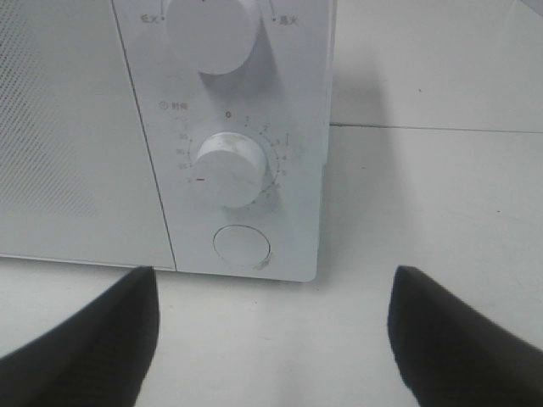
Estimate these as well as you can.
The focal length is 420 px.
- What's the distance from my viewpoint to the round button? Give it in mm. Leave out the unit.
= 263
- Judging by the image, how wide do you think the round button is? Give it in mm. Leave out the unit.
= 36
